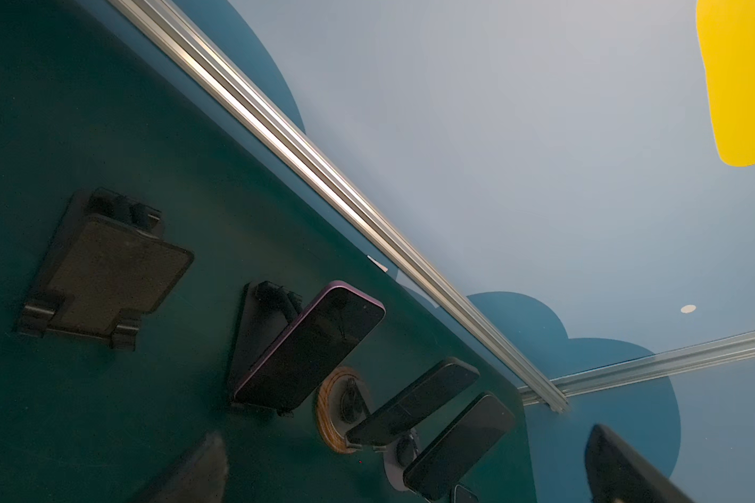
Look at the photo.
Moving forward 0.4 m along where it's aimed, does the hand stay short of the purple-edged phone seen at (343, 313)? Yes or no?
no
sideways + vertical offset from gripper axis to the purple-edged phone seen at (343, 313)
It's 51 mm to the left and 109 mm down.
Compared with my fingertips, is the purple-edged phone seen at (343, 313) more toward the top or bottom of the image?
The purple-edged phone seen at (343, 313) is closer to the top edge than the fingertips.
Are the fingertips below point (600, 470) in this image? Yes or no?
No.
